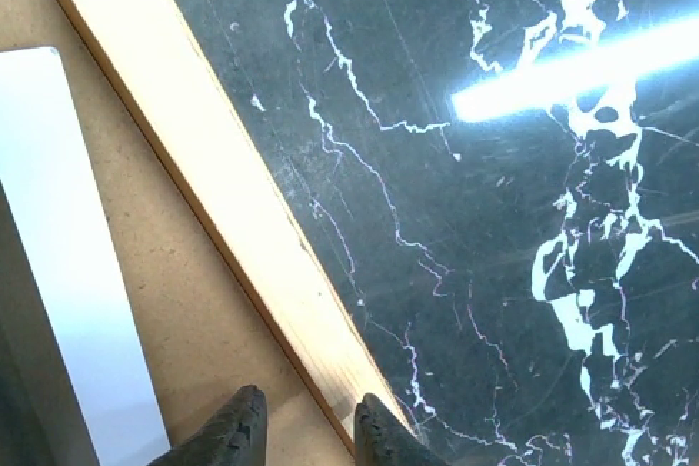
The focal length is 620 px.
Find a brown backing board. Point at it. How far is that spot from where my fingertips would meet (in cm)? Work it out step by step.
Where the fingertips would meet: pixel (307, 401), depth ≈ 14.9 cm
Brown backing board: pixel (125, 13), depth ≈ 11.7 cm
Forward = object depth - fingertip depth = 11.7 - 14.9 = -3.2 cm
Right of the fingertips ≈ -3.5 cm
Down from the fingertips ≈ -7.8 cm
Distance = √(forward² + right² + down²) = √((-3.2)² + (-3.5)² + (-7.8)²) = 9.1 cm
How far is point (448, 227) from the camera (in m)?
0.175
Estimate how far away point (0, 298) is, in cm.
12.6
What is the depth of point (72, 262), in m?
0.130
